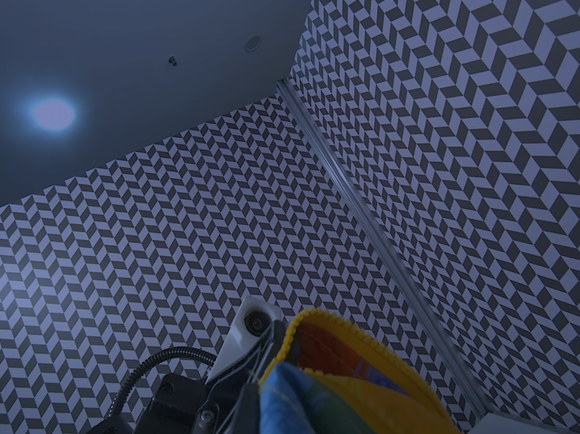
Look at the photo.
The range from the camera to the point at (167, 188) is twenty-nine inches.
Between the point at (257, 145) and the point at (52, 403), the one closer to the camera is the point at (52, 403).
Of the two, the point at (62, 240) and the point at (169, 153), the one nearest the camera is the point at (62, 240).
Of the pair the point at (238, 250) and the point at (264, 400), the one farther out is the point at (238, 250).
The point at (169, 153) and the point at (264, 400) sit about thirty inches from each other.
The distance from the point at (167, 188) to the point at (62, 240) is ten inches.
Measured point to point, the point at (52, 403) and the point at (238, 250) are nineteen inches apart.
